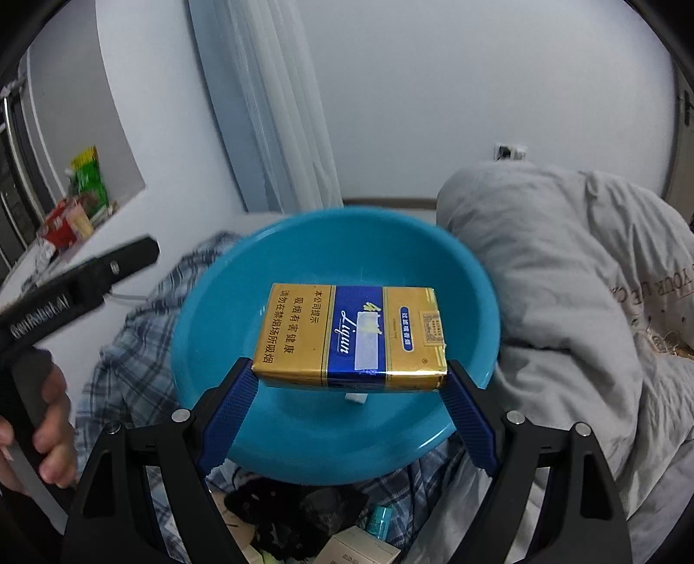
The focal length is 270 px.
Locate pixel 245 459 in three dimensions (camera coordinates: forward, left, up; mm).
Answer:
(155, 73, -123)

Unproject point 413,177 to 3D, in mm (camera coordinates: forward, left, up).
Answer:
(1226, -337, 562)

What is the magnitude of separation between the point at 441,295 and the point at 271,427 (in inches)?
9.67

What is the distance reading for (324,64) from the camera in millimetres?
885

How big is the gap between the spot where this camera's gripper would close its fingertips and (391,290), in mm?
42

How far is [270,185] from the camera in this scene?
0.75m

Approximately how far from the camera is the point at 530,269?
21.1 centimetres

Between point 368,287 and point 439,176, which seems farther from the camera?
point 439,176

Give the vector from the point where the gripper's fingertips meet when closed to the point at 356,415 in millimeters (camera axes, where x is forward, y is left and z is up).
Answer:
(133, -10, -97)

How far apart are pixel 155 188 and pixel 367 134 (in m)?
0.97

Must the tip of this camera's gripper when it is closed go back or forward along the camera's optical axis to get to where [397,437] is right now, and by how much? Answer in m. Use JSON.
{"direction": "forward", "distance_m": 0.032}

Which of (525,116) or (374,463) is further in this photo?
(525,116)

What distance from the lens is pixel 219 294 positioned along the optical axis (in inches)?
12.51

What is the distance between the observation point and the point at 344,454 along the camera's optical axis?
0.515 feet

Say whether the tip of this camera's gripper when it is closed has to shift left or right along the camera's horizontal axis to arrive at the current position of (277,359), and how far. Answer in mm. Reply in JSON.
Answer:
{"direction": "left", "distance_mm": 30}

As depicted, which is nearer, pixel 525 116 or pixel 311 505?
pixel 311 505

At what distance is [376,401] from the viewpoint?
270 mm

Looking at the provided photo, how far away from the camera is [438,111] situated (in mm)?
935

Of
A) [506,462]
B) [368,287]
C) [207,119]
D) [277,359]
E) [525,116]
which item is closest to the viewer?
[506,462]

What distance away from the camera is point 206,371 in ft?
0.82

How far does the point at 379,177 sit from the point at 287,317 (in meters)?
1.31

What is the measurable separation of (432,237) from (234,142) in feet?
2.21

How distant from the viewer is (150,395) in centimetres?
28.3

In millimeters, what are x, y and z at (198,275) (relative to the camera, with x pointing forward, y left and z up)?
(432, 268, 26)

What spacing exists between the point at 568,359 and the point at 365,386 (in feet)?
0.63

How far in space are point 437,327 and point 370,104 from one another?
1.23m

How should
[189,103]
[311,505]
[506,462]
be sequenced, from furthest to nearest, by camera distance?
[189,103], [311,505], [506,462]
